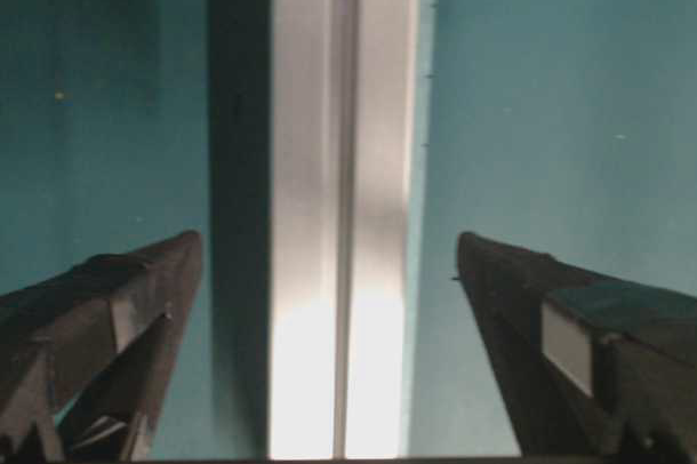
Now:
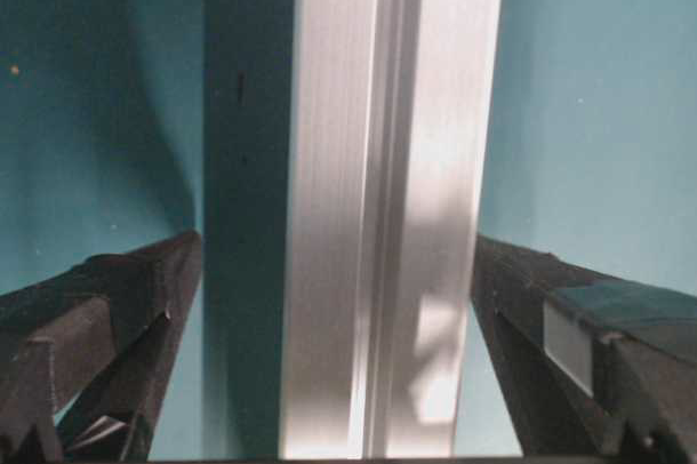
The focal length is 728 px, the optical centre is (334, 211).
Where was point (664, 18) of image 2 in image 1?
[567, 42]
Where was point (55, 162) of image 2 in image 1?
[87, 167]
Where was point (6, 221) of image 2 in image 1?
[49, 214]
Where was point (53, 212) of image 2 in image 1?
[86, 206]
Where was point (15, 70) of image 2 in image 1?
[59, 95]
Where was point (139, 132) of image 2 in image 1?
[154, 141]
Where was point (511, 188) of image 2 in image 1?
[451, 179]
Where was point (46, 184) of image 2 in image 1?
[80, 184]
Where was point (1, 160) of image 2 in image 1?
[45, 166]
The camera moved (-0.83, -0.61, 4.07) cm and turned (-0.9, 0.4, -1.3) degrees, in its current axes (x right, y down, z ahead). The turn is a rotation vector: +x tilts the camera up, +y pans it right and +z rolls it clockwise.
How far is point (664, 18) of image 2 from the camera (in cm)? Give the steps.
In image 1: (567, 42)
Lens distortion: small
With the camera's turn undone = (567, 42) rotated by (0.9, -0.4, 1.3) degrees = (566, 36)
Shift in x = 566 - 664 = -98 px
Pixels from centre = 566 - 334 = 232 px
Depth = (focal length * move right - pixels from centre * move ahead) / shift = (728 * (-0.83) - 232 * 4.07) / (-98) = (-604.24 - 944.24) / (-98) = -1548.48 / (-98) = 15.8 cm
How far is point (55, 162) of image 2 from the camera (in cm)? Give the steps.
In image 1: (87, 167)
Lens distortion: small
With the camera's turn undone = (87, 167) rotated by (0.9, -0.4, 1.3) degrees = (82, 150)
Shift in x = 82 - 55 = 27 px
Pixels from centre = 82 - 334 = -252 px
Depth = (focal length * move right - pixels from centre * move ahead) / shift = (728 * (-0.83) - (-252) * 4.07) / 27 = (-604.24 - (-1025.64)) / 27 = 421.4 / 27 = 15.6 cm
